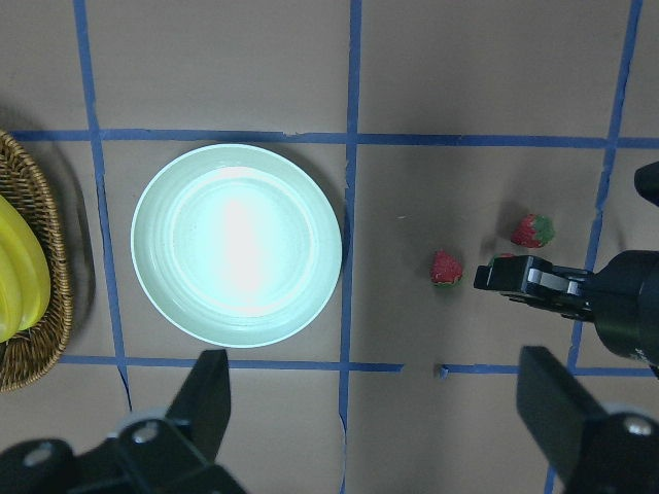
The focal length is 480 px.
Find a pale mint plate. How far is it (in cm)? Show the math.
Location: (237, 237)
Edge pixels: (160, 170), (310, 320)
Apparent size = sqrt((310 - 160)^2 + (320 - 170)^2) = 212 px
Real size ≈ 19.6 cm
Depth = focal length * real size / apparent size = 480 * 19.6 / 212 = 44.4 cm
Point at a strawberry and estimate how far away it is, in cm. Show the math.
Location: (533, 232)
Edge pixels: (517, 228), (553, 235)
Apparent size = sqrt((553 - 517)^2 + (235 - 228)^2) = 37 px
Real size ≈ 3.2 cm
Depth = focal length * real size / apparent size = 480 * 3.2 / 37 = 41.5 cm
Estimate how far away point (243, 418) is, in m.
0.53
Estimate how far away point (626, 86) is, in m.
0.43
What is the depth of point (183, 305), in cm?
47.6
